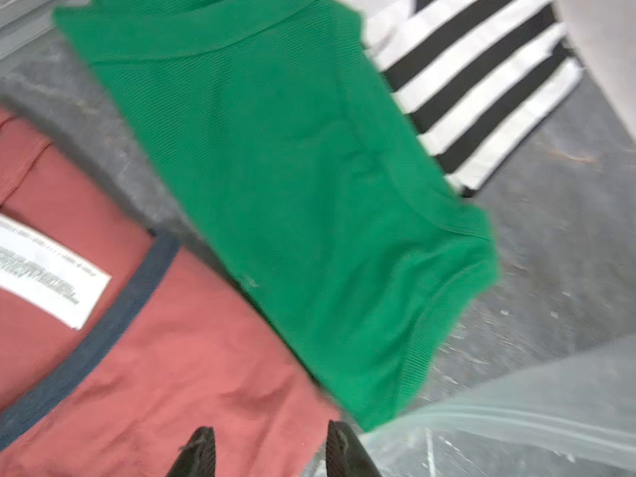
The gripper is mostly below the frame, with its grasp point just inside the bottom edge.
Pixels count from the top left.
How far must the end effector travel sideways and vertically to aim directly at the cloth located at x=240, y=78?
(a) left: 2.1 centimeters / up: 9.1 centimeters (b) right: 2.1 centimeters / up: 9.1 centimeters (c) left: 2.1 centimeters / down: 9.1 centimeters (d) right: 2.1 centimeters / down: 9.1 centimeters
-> (a) left: 2.1 centimeters / up: 9.1 centimeters
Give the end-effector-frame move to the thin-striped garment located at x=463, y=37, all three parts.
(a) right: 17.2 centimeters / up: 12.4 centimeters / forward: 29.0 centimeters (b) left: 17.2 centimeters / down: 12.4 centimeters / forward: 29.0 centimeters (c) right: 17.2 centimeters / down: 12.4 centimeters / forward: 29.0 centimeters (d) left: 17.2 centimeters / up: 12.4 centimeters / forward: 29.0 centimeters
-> (a) right: 17.2 centimeters / up: 12.4 centimeters / forward: 29.0 centimeters
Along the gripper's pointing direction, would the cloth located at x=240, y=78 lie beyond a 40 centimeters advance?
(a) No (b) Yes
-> (a) No
